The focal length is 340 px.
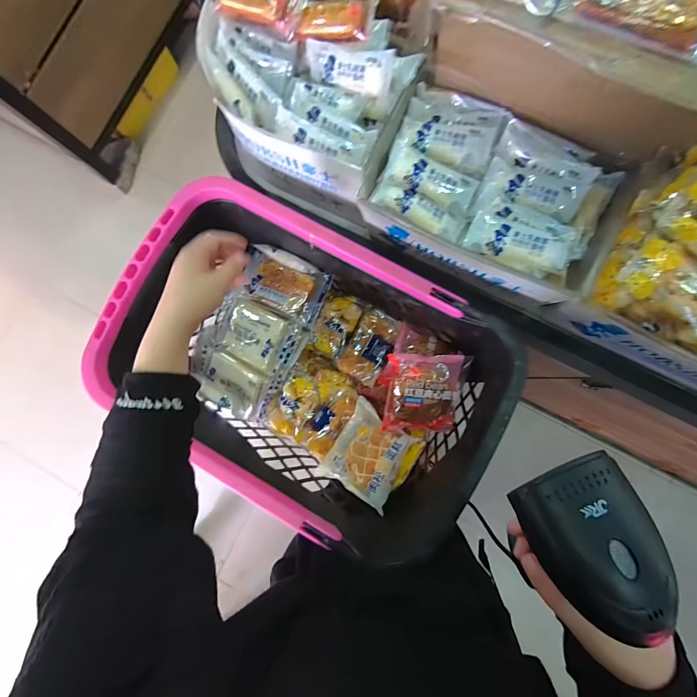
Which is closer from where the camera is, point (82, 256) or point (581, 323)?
point (581, 323)

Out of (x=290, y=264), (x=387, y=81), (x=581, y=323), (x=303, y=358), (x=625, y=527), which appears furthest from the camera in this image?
(x=303, y=358)

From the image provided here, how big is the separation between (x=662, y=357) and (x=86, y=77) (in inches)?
65.83

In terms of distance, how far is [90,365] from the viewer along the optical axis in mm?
486

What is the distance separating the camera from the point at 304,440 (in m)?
0.637

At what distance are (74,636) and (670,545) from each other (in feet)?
8.227

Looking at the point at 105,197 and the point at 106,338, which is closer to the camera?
the point at 106,338

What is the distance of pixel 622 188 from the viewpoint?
0.422 meters

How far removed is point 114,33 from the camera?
110.5 centimetres

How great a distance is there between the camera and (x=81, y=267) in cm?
164.1

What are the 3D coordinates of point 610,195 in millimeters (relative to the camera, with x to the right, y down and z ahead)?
(334, -195, 433)

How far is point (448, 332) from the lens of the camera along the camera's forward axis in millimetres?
565

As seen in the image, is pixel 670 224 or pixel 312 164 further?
pixel 312 164

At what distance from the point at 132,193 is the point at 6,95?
621mm

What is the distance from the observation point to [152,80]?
1333 millimetres

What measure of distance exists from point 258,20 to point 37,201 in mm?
1688

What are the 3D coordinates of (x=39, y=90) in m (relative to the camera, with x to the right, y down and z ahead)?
(-0.924, -0.771, 1.015)

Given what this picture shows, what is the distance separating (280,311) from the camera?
597mm

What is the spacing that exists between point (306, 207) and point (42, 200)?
1672mm

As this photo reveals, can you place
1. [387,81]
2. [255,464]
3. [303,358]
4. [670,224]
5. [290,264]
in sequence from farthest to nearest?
[303,358]
[290,264]
[255,464]
[387,81]
[670,224]

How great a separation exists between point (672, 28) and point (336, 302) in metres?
0.497

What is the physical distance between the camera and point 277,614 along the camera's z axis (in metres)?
0.280

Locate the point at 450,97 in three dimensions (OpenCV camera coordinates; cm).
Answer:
(13.4, -33.0, 44.7)
